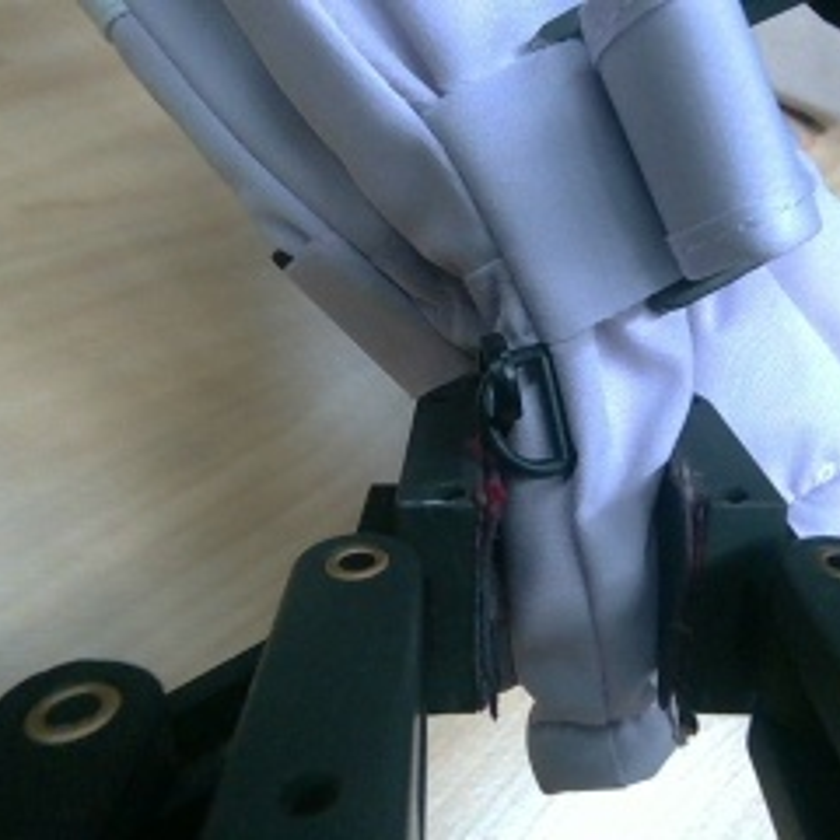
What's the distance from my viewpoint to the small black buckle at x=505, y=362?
Somewhere near 0.084 m.

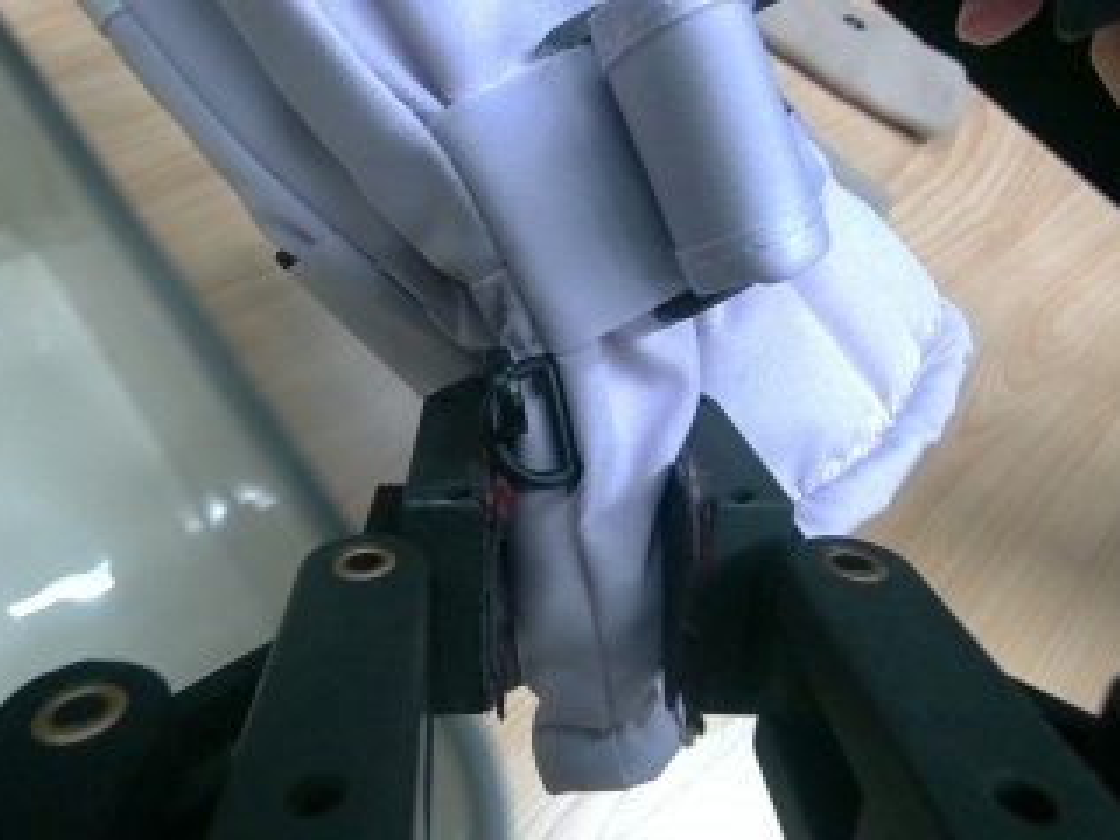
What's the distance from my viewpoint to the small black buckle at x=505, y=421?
Somewhere near 0.086 m.

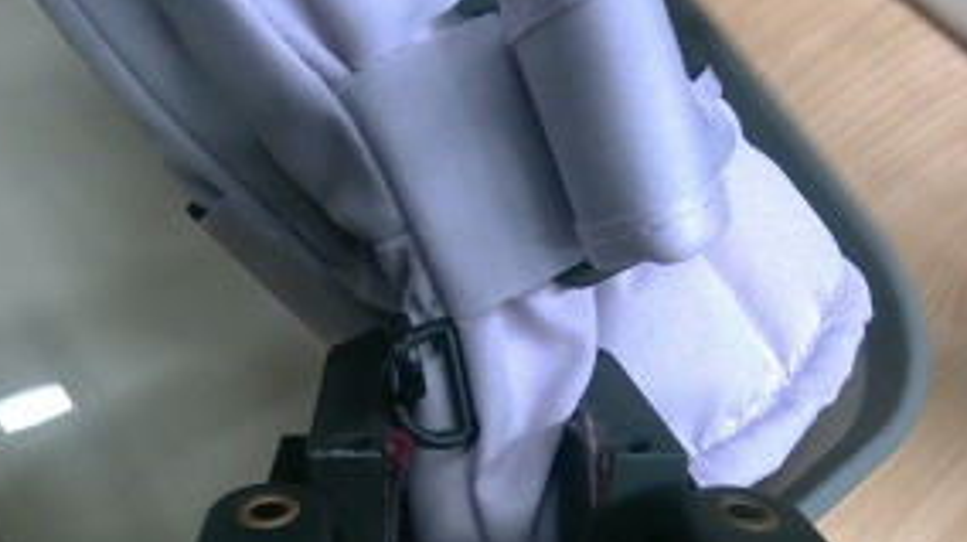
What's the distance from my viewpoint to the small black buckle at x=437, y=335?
Somewhere near 0.085 m.

